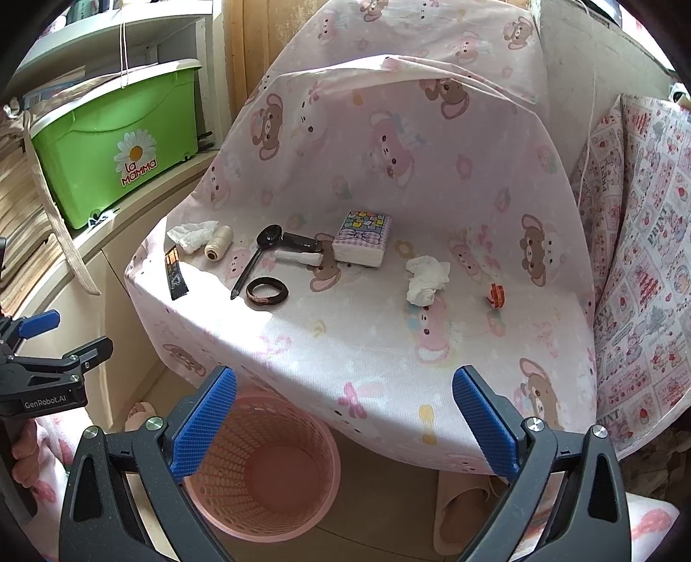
If you cut the picture in two and binned the half with the black snack wrapper at pixel 176,277, which half, right or left, did you bin?
Answer: left
Looking from the camera, on which side of the black snack wrapper at pixel 176,277 would you fail to find the black-and-white tube, right or left?
Answer: left
Dragging the mouse pointer from the black-and-white tube to the small orange candy wrapper at pixel 497,296 in this image, which way would it move, left or right?
Answer: right
Split the photo with one vertical cut so the small orange candy wrapper at pixel 497,296 and the tissue pack land in different parts: is the tissue pack in the left or right part?
Answer: left
Which image half, left or right, should the arm drop a lid in so it shares a side with the crumpled tissue?
Answer: left
